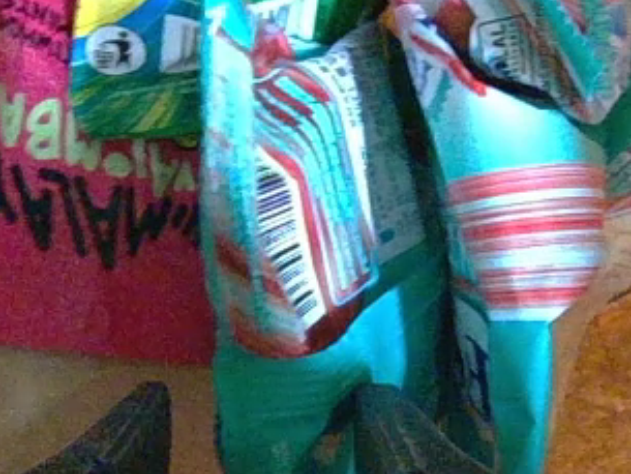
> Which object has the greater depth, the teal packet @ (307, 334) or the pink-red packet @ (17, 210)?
the pink-red packet
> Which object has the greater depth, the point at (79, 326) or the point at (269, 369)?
the point at (79, 326)
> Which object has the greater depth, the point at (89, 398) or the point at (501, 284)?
the point at (89, 398)
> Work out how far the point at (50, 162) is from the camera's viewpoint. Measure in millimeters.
169 millimetres
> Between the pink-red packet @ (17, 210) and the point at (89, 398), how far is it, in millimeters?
46 millimetres
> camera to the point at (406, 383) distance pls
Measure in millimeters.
158 millimetres
